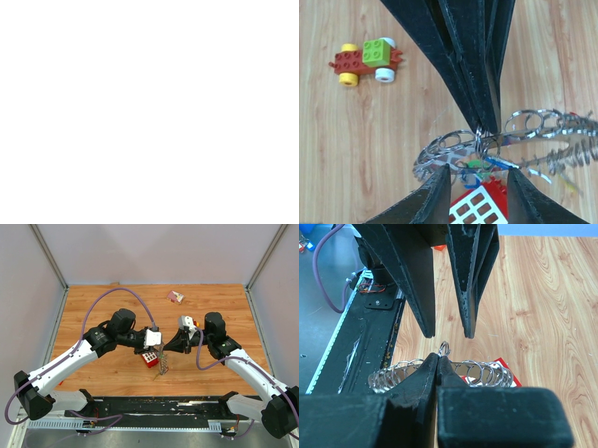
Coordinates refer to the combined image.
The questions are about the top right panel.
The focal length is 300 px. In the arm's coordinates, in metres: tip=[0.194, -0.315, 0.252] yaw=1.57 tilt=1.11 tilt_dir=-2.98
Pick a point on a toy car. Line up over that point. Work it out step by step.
Toy car: at (365, 60)
Spot straight below the gripper: (534, 188)
Gap right in the picture: about -0.226 m
Gap up in the picture: about 0.175 m
Picture right, in the arm's axes = (cos(yaw), sin(yaw)) = (cos(1.57), sin(1.57)) = (0.001, 1.000)
Picture up, in the arm's axes = (-sin(yaw), cos(yaw)) = (-1.000, 0.001)
Move = gap right * picture right + gap up * picture up = -0.226 * (0.001, 1.000) + 0.175 * (-1.000, 0.001) = (-0.175, -0.226) m
Target = tip + move = (0.194, -0.315) + (-0.175, -0.226) = (0.019, -0.541) m
Distance to move = sqrt((-0.175)^2 + (-0.226)^2) = 0.286 m
Lined up already (within 0.02 m)? 0.286 >= 0.02, so no
